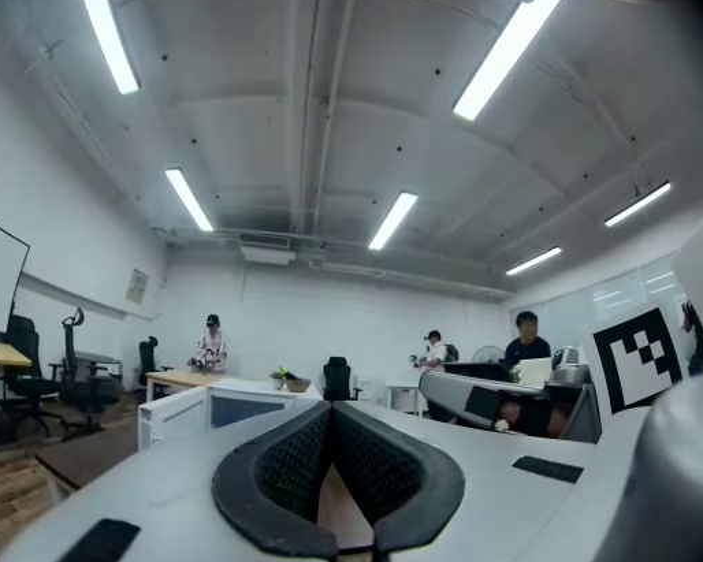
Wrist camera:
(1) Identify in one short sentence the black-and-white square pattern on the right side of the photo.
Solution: It is a fiducial marker, like an ArUco tag, printed in black on a white surface.
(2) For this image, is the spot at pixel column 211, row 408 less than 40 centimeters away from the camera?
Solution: No.
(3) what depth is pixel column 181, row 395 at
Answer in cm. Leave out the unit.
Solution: 42
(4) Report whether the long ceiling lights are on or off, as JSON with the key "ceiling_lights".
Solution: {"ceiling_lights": "on"}
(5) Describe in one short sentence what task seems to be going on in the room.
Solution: A few people are standing at separate tables in an office-like room, seemingly handling items, though the exact task isn't clear.
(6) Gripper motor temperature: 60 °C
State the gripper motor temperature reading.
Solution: 60 °C
